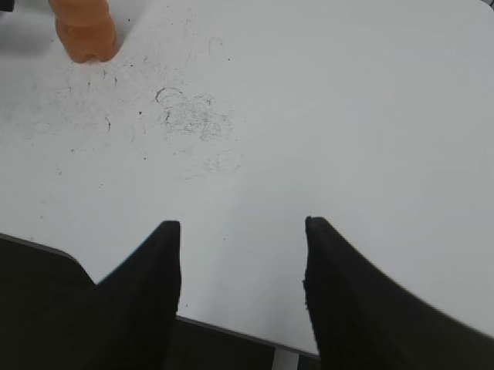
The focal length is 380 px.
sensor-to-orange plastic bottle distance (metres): 0.390
